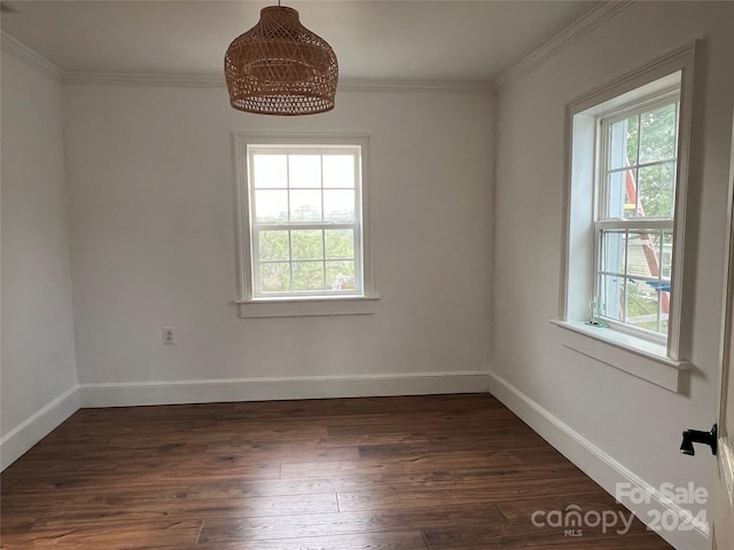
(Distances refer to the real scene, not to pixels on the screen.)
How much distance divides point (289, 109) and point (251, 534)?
6.14 ft

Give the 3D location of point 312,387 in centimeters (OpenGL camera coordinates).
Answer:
(-42, -86, -373)

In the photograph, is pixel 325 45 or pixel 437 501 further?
pixel 437 501

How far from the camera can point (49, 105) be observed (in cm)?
319

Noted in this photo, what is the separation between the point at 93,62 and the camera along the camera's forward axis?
312cm

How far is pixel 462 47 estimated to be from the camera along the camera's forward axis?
2.93m

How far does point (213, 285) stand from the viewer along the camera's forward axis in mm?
3584

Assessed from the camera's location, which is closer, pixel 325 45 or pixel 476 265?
pixel 325 45

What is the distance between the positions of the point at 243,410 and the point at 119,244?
1.49 metres

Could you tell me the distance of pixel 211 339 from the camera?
11.9 feet

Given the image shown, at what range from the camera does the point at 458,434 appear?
10.1 feet

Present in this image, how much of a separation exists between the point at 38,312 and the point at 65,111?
55.1 inches

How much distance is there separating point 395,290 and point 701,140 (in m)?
2.27

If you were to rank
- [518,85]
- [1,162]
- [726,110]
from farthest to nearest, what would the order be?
[518,85]
[1,162]
[726,110]

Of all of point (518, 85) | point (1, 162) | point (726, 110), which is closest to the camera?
point (726, 110)

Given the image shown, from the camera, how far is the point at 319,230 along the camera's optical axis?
12.2 ft

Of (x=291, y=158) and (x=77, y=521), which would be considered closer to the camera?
(x=77, y=521)

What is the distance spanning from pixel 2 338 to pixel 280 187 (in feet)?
6.40

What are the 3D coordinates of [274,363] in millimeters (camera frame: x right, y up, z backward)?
(-701, -675, -3701)

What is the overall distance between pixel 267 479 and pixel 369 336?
1465mm

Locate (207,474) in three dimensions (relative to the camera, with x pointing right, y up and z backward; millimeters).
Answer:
(-850, -1063, -2588)

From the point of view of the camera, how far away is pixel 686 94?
186cm

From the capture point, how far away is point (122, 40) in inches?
109
